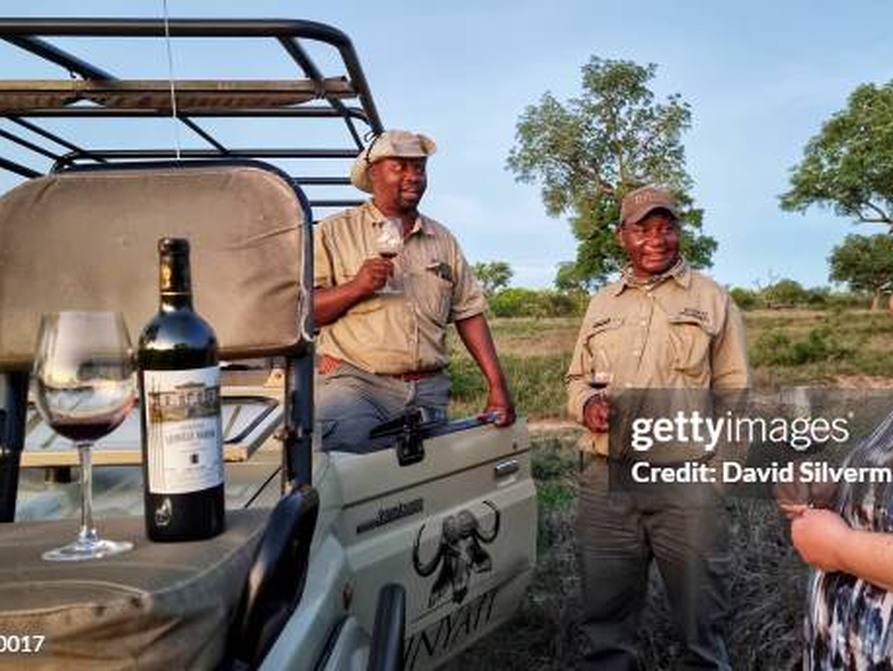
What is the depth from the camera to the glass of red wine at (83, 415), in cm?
139.9
